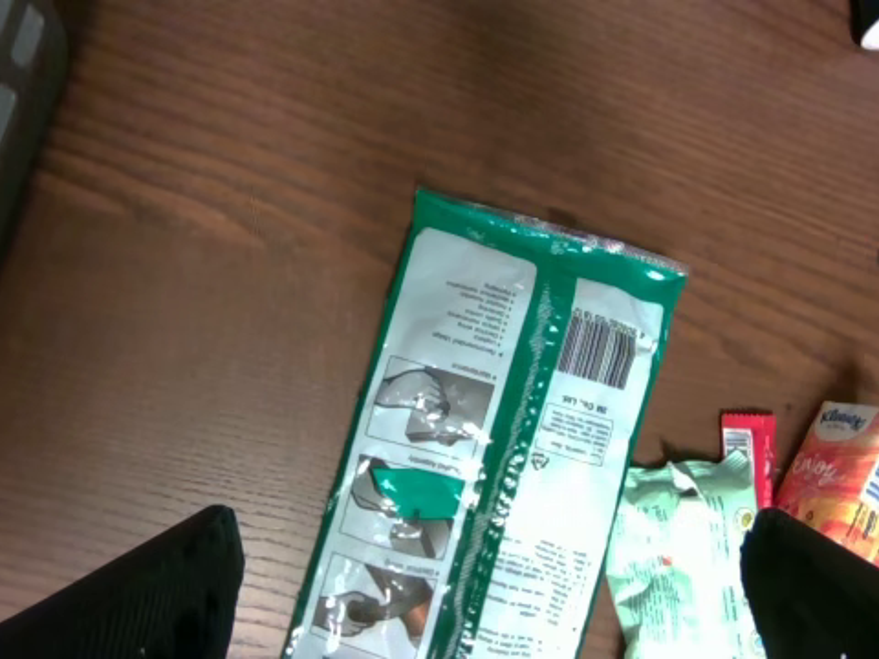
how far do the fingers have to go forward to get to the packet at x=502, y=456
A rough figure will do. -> 156 mm
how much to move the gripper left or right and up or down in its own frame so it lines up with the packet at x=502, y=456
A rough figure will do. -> Right by 6 mm, down by 105 mm
